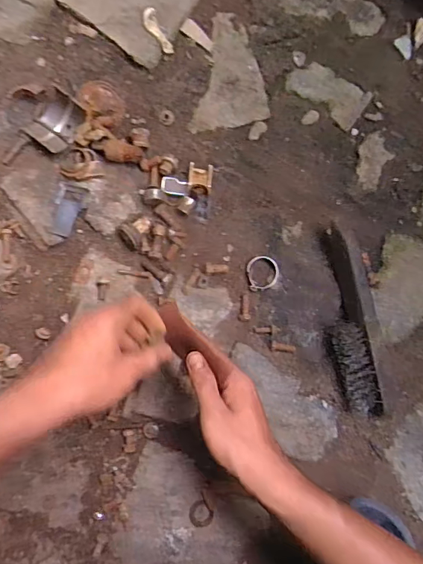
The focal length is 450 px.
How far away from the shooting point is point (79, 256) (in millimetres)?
530

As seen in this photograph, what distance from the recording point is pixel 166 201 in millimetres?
549

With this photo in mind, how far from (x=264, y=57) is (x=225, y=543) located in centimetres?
57.6

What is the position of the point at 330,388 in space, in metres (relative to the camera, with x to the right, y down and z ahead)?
(0.144, 0.129, 0.551)

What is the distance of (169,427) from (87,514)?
130 millimetres

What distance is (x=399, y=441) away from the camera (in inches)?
21.58

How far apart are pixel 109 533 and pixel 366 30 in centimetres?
69.3

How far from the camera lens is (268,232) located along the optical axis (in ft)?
1.827

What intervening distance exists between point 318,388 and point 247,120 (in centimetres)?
34.1

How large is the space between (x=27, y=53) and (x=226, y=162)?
0.272 m

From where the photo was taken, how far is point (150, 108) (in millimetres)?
555

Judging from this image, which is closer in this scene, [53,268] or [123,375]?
[123,375]

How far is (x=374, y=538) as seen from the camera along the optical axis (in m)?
0.360

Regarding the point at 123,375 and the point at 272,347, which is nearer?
the point at 123,375

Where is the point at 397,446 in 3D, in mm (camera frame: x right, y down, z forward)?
(224, 197, 547)

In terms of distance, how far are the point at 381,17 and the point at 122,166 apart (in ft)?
1.297

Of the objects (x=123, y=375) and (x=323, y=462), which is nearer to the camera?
(x=123, y=375)

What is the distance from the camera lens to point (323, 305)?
55.0 centimetres

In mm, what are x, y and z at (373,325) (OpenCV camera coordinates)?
(190, 50, 531)

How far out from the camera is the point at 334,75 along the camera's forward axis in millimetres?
571

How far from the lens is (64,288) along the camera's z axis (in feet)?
1.723
